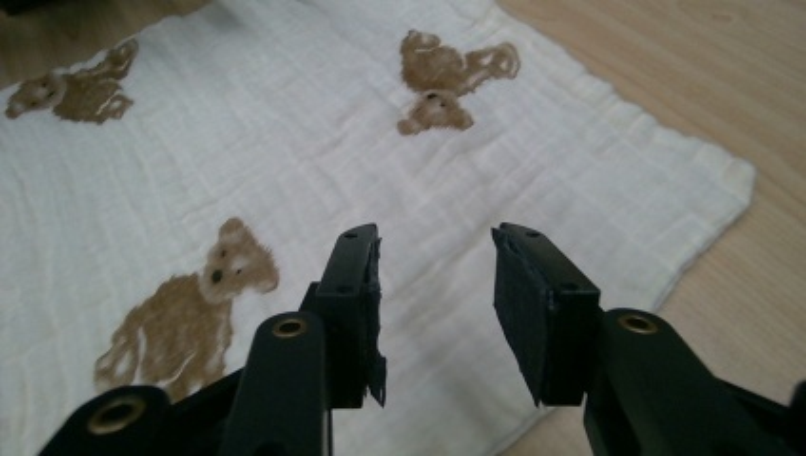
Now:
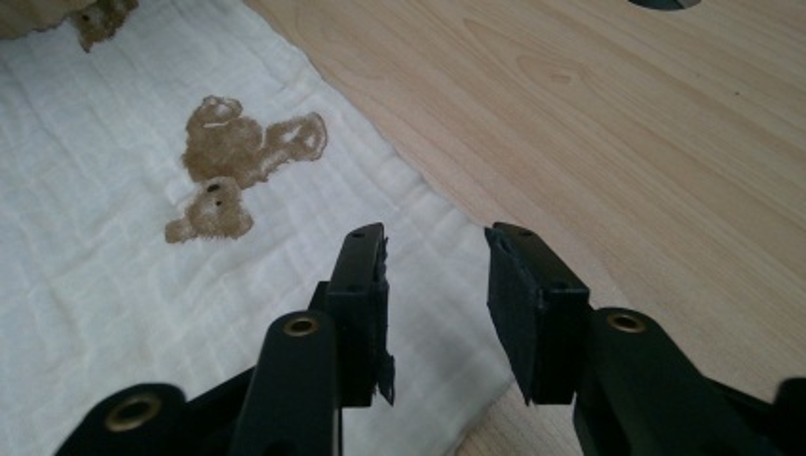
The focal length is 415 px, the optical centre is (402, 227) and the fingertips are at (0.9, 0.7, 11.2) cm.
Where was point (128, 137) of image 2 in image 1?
[348, 61]
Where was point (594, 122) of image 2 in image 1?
[759, 52]
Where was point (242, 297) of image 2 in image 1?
[474, 173]
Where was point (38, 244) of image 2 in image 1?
[299, 134]
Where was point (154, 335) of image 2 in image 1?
[406, 197]
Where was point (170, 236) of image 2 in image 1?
[403, 130]
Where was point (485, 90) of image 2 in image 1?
[653, 27]
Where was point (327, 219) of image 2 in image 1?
[533, 120]
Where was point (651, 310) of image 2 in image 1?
out of view
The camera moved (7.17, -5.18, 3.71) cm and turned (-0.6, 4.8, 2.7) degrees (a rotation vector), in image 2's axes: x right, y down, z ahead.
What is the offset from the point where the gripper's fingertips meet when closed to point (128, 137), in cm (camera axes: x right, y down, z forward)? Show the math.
In image 1: (348, 61)
Lens distortion: small
Without the rotation = (348, 61) rotated by (0.6, -4.8, -2.7) degrees = (304, 57)
Parallax in x = 304 - 128 = 176 px
Pixels from centre = 304 - 402 = -98 px
Depth = (focal length * move right - pixels from centre * move ahead) / parallax = (415 * 7.17 - (-98) * 3.71) / 176 = (2975.55 - (-363.58)) / 176 = 3339.13 / 176 = 19.0 cm
Right of the camera ≈ -12.7 cm
Down from the camera ≈ -4.2 cm
Offset = (right, down, depth) - fingertips = (-12.7, -4.2, 19.0) - (0.9, 0.7, 11.2) = (-13.6, -4.9, 7.8) cm
Would closing now pinch that exact spot? no
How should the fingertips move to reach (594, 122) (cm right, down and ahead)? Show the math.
In image 1: (759, 52)
Lens distortion: small
Without the rotation = (759, 52) rotated by (0.6, -4.8, -2.7) degrees = (696, 43)
Parallax in x = 696 - 594 = 102 px
Pixels from centre = 696 - 402 = 294 px
Depth = (focal length * move right - pixels from centre * move ahead) / parallax = (415 * 7.17 - 294 * 3.71) / 102 = (2975.55 - 1090.74) / 102 = 1884.81 / 102 = 18.5 cm
Right of the camera = (x - centre x) * depth / focal length = (594 - 402) * 18.5 / 415 = 8.6 cm
Down from the camera = (y - centre y) * depth / focal length = (122 - 227) * 18.5 / 415 = -4.7 cm
Offset = (right, down, depth) - fingertips = (8.6, -4.7, 18.5) - (0.9, 0.7, 11.2) = (7.7, -5.4, 7.3) cm
Would closing now pinch that exact spot? no
